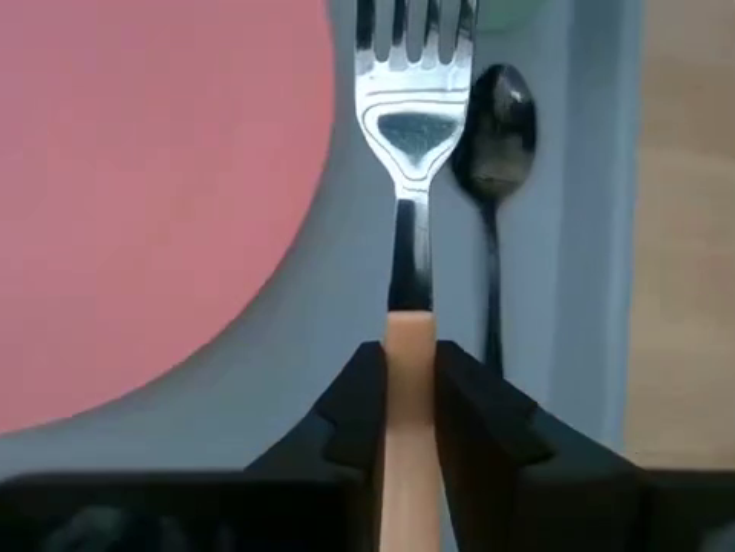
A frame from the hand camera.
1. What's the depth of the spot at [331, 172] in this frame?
About 20.6cm
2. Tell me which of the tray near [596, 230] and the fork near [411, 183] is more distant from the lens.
The tray
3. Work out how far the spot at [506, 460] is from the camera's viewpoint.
About 6.3cm
